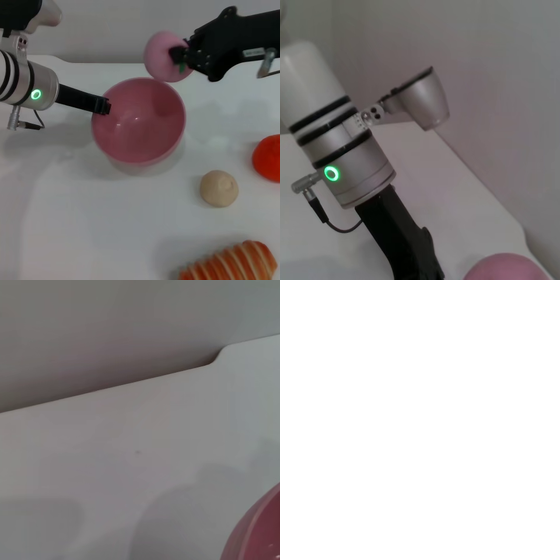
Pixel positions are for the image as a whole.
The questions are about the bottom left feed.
What's the distance from my viewpoint to the point at (62, 479)? -> 28.5 centimetres
Tell me the distance from the viewpoint to the point at (191, 401). -> 38.5 centimetres
What depth does the camera see the point at (277, 332) at? -> 51.3 centimetres
How far away does the point at (160, 288) sit from the point where this was shot? -> 32.8 centimetres
